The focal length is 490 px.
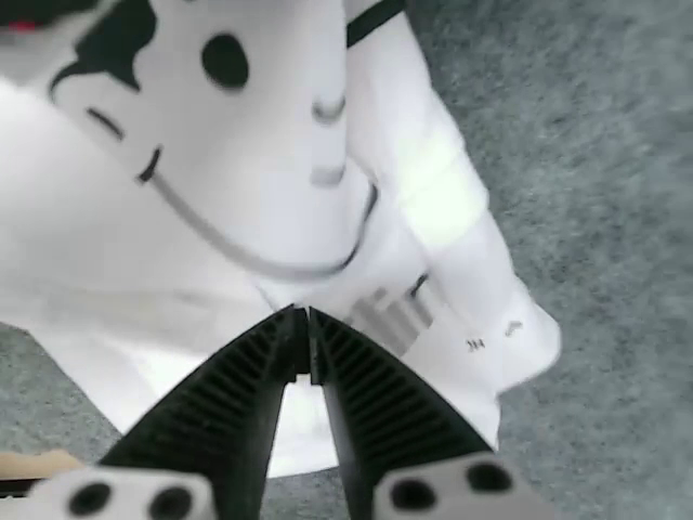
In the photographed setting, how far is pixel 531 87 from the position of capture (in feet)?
0.441

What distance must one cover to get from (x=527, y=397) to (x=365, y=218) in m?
0.108

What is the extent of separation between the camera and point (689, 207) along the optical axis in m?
0.145

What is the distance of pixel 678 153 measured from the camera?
13.8 centimetres

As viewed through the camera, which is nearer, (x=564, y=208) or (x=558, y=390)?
(x=564, y=208)

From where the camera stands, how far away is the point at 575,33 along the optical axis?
12.7 centimetres

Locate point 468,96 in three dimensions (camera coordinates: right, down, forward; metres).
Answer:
(0.036, -0.044, 0.139)

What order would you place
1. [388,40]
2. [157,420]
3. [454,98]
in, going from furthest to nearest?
[454,98] → [388,40] → [157,420]

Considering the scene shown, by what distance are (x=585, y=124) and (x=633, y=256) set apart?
1.89 inches

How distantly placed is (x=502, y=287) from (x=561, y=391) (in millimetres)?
70

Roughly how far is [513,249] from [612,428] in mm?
93

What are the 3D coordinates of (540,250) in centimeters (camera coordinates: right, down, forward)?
(6.4, -0.1, 15.8)

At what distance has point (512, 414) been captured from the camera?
195 mm

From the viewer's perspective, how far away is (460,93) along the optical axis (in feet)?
0.455

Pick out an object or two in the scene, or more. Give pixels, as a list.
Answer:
- white shirt (217, 217)

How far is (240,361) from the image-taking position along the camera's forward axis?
0.108 metres

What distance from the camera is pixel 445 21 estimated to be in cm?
12.9

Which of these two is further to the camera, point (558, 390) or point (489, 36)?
point (558, 390)
